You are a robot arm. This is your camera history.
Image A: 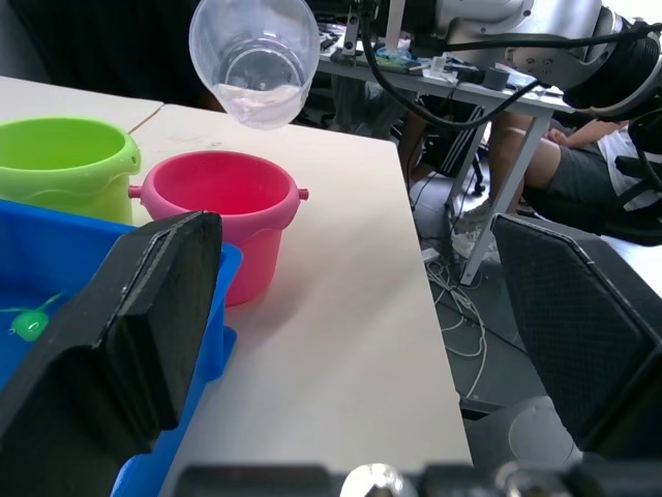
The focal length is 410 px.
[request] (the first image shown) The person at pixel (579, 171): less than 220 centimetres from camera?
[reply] Yes.
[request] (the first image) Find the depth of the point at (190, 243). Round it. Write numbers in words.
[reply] Eight centimetres.
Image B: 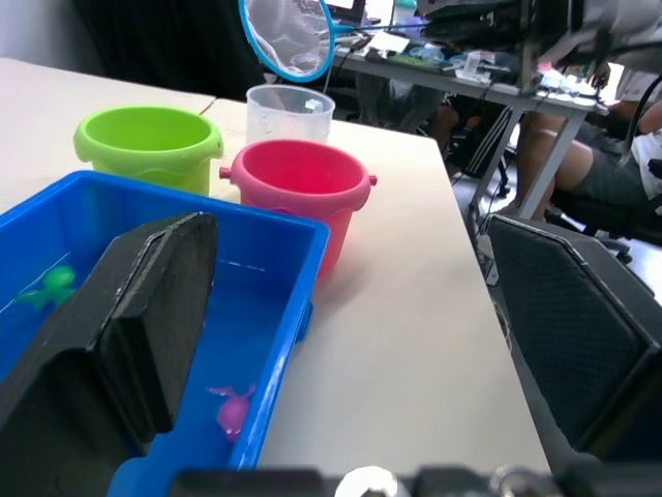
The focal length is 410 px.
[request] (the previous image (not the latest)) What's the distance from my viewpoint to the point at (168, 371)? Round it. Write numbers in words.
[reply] Seven centimetres.
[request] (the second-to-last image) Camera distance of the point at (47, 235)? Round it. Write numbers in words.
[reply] Twenty-five centimetres.
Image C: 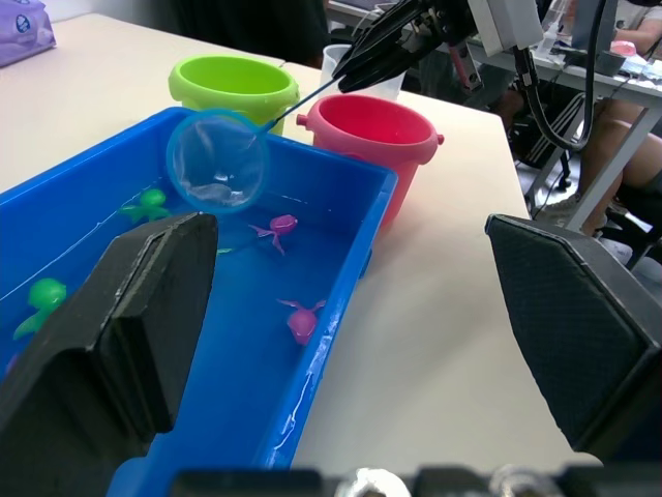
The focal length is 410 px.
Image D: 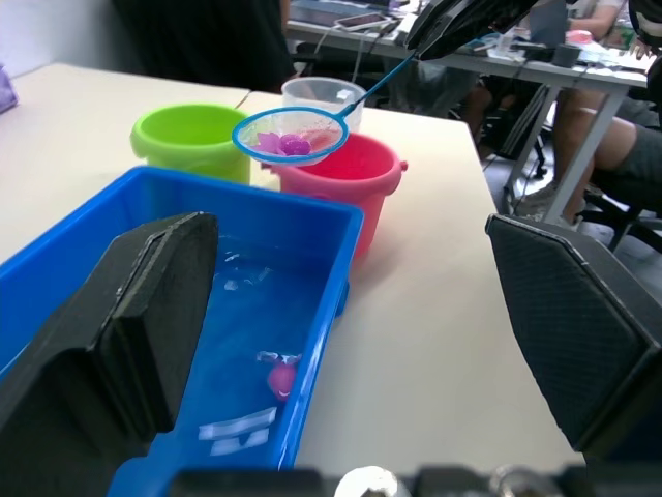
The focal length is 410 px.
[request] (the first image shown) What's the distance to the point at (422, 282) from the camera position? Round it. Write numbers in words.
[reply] Thirty-seven centimetres.
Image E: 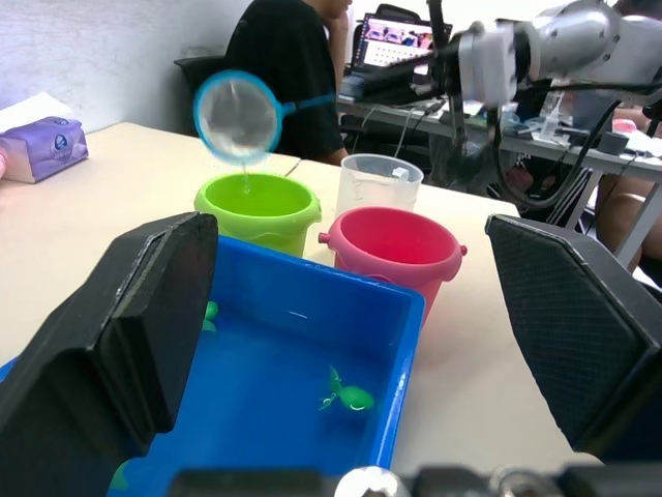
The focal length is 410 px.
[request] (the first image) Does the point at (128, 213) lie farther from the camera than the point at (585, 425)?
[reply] Yes.
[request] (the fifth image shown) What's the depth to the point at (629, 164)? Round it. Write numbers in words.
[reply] One hundred two centimetres.
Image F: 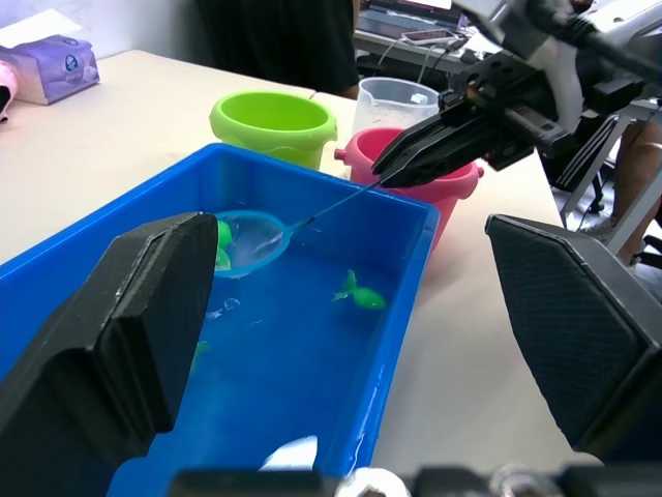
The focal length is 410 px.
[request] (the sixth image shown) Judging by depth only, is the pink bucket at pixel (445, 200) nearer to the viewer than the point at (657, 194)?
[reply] Yes.
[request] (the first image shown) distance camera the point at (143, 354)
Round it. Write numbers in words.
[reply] Six centimetres.
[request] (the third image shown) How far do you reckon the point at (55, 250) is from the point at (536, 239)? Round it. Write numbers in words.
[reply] Twenty-six centimetres.
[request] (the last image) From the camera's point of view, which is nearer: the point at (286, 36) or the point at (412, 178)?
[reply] The point at (412, 178).
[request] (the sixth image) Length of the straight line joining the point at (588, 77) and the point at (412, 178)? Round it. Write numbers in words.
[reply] Ten centimetres.
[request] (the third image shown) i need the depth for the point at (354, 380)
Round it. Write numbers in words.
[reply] Twenty-four centimetres.
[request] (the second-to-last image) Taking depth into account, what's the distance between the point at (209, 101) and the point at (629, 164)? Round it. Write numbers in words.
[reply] One hundred eleven centimetres.
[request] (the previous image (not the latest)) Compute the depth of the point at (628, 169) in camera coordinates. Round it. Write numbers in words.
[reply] One hundred three centimetres.
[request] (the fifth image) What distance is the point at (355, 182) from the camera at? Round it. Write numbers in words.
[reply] Forty centimetres.
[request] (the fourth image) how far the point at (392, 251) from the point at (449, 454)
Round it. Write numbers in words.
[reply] Nineteen centimetres.
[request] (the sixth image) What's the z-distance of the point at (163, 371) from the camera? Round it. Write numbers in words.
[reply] Six centimetres.
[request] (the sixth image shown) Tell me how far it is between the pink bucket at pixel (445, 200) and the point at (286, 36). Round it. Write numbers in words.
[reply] Eighty-two centimetres.
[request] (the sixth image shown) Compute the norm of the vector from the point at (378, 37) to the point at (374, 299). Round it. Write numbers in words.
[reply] One hundred ten centimetres.
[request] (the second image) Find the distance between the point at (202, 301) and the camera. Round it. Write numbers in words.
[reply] Nine centimetres.
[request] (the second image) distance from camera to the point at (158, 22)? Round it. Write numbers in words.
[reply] Eighty-five centimetres.
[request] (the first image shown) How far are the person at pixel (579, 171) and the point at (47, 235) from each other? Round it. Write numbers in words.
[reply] One hundred forty-one centimetres.
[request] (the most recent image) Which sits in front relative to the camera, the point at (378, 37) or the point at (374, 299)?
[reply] The point at (374, 299).
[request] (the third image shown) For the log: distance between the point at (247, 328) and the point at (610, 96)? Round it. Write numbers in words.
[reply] One hundred nineteen centimetres.
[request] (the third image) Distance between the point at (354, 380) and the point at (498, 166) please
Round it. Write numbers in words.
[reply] Thirty-nine centimetres.
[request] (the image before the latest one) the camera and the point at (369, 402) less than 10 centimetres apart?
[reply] No.
